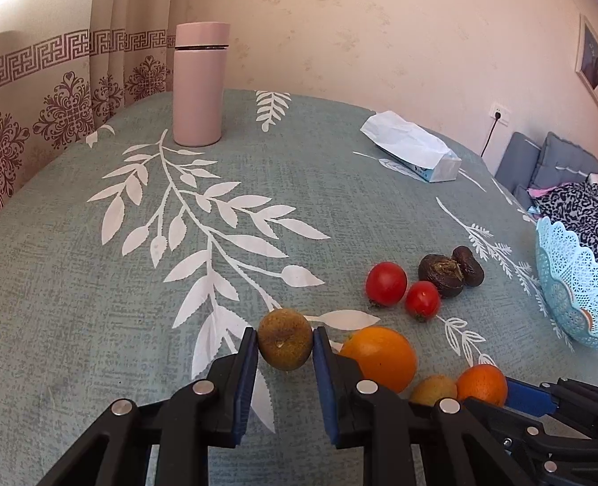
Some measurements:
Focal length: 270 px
Prompt: depth from camera for the pink flask at (199, 82)
Give it in meters. Format: JSON
Response: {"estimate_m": 0.258}

Prompt: How far from the camera would you say pixel (433, 414) is? Give it in meters. Format: JSON
Response: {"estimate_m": 0.064}

Prompt: Distance between the brown-green round fruit at (284, 345) and pixel (190, 388) please
Give it in meters. Format: JSON
Response: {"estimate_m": 0.044}

Prompt: What's the camera depth reading for the brown-green round fruit at (284, 345)? Give it in meters. Format: JSON
Response: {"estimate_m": 0.106}

Prompt: Measure the straight-line distance from pixel (142, 321) to the pink flask at (199, 82). Give it in meters. Format: JSON
Response: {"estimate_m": 0.261}

